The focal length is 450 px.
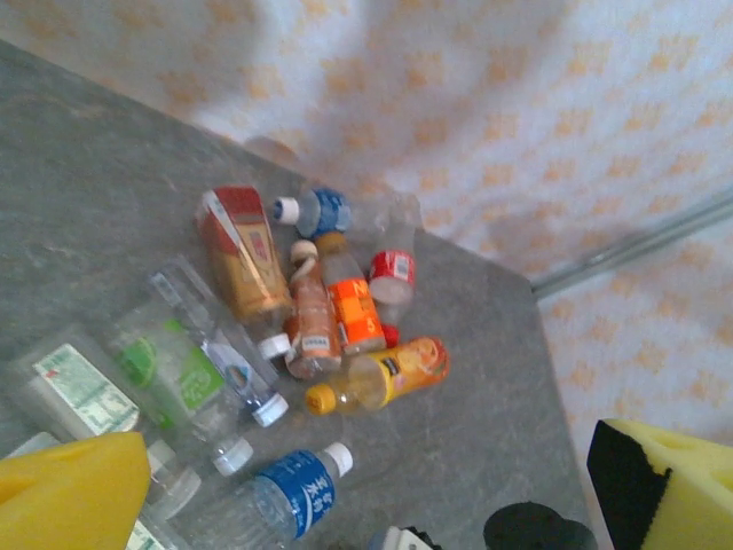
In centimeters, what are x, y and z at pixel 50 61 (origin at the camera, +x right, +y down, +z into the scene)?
(-33.1, -22.9, 47.6)

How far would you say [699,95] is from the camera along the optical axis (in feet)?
1.859

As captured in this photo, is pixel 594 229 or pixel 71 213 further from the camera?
pixel 594 229

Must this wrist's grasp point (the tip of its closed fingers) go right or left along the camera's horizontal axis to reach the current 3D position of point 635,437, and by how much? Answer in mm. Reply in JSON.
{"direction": "right", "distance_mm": 47}

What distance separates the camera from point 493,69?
1.717 ft

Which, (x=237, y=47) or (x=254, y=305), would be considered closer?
(x=254, y=305)

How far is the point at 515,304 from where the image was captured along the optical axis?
87.7cm

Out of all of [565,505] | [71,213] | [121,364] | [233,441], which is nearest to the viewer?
[121,364]

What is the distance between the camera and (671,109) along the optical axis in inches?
22.97

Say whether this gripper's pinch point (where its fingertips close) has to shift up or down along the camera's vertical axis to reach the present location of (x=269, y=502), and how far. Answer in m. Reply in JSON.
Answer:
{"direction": "down", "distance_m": 0.157}

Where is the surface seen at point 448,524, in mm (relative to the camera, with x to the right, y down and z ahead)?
(107, 303, 546)

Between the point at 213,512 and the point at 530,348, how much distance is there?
0.639m

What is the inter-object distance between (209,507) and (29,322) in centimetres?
21.6

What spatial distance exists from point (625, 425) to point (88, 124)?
0.549 m

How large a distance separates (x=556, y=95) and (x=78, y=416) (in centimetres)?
60.0

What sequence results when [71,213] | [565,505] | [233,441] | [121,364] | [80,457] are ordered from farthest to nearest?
[565,505] > [71,213] > [233,441] > [121,364] > [80,457]

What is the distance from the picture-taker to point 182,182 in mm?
515

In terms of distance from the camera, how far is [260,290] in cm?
44.6

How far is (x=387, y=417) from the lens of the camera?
1.833 feet

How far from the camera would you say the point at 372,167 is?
2.150 ft

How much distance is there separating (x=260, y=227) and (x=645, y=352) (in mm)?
699

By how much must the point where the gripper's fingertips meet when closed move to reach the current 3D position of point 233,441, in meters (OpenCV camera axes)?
(-0.111, 0.108, 0.292)

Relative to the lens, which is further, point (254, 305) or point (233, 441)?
point (254, 305)

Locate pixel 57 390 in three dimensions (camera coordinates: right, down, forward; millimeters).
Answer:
(-210, 79, 310)

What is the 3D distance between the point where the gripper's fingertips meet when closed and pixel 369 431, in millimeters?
463

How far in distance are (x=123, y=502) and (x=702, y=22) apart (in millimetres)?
656

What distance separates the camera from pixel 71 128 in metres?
0.459
